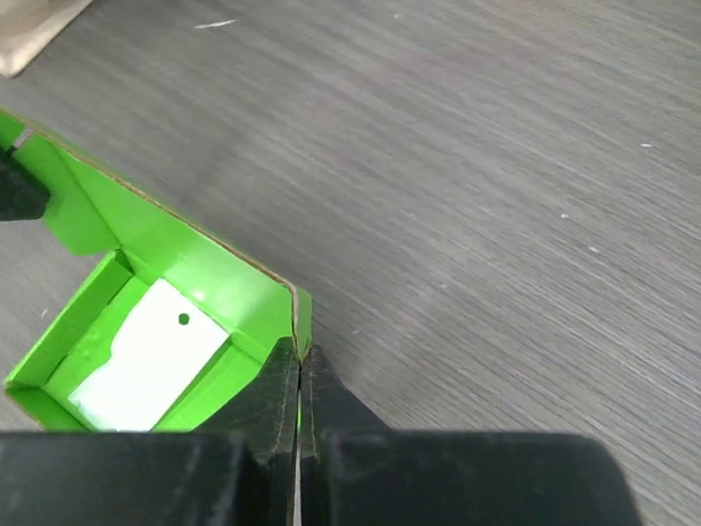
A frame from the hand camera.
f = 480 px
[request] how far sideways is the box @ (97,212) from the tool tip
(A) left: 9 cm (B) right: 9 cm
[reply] (A)
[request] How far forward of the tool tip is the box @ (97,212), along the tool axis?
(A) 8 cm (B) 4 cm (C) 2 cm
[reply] (A)
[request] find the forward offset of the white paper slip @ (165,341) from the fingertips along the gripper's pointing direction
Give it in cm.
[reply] 5 cm
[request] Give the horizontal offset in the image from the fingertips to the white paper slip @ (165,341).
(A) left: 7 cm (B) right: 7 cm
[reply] (A)
